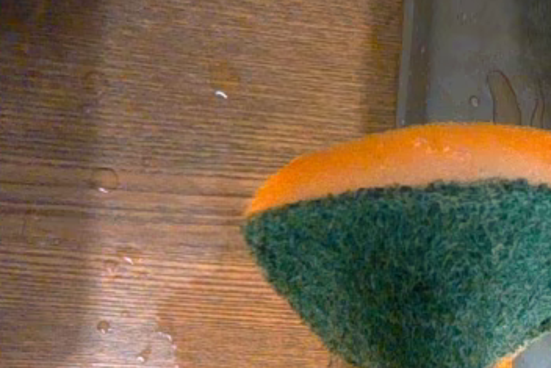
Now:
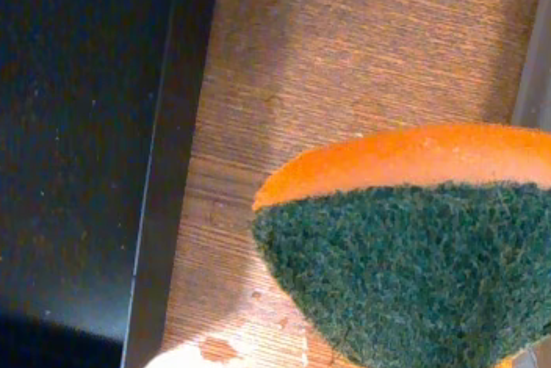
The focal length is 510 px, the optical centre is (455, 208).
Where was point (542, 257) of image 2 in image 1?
on the gripper
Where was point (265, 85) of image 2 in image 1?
[79, 59]
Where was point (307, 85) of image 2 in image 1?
[136, 54]
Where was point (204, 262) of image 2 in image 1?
[22, 295]
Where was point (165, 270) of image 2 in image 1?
out of view
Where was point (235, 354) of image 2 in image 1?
out of view
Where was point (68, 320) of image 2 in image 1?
out of view
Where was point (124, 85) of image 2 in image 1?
out of view
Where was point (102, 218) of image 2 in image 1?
out of view
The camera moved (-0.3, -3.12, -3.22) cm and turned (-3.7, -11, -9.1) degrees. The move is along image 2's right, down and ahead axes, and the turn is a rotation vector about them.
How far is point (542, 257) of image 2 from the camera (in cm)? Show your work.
Match in image 1: it moves with the camera, so can't triangulate
Estimated depth ≈ 6.6 cm
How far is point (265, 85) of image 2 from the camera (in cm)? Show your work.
Match in image 1: (79, 59)
Lens distortion: too large to triangulate
Estimated depth ≈ 24.9 cm
